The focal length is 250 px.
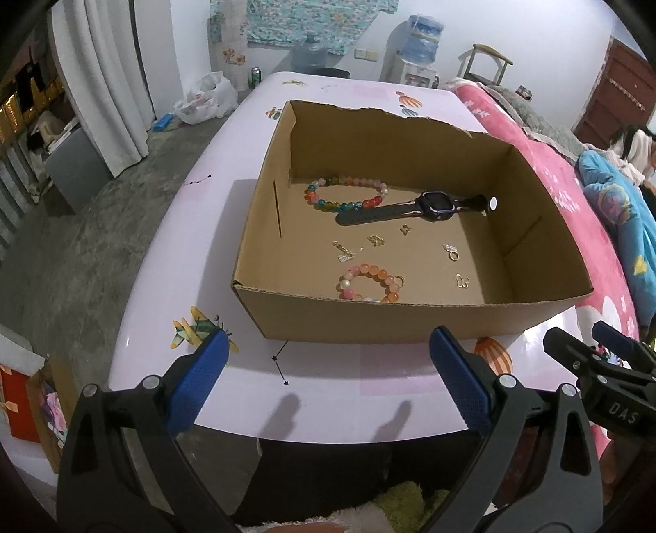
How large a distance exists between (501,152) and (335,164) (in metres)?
0.226

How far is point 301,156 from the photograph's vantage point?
28.6 centimetres

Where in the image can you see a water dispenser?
(422,45)

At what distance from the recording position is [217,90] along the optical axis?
3.860 feet

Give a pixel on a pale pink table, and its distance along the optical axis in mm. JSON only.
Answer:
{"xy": [328, 381], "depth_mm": 198}

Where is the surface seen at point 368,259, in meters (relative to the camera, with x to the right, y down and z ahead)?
(0.040, -0.002, 0.262)

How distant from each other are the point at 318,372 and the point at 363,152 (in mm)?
244

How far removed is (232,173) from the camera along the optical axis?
314 mm

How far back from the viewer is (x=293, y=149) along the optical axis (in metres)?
0.277

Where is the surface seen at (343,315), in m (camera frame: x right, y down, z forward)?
(0.008, 0.031, 0.142)

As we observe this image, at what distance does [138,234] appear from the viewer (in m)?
0.787

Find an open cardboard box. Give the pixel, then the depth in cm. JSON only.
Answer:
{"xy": [410, 316], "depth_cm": 14.3}

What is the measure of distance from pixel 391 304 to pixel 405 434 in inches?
5.64

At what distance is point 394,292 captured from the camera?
243 mm

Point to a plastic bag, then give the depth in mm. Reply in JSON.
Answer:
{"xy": [209, 99], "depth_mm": 1147}

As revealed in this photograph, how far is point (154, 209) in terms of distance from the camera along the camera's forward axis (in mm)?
856

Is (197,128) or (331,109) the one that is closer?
(331,109)

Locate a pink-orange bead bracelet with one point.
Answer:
(369, 283)

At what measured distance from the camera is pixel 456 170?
290 millimetres

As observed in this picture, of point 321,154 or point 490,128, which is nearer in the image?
point 321,154

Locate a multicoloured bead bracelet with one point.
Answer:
(345, 193)

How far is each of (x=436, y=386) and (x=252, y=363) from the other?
0.168 m

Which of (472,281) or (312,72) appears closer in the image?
(472,281)
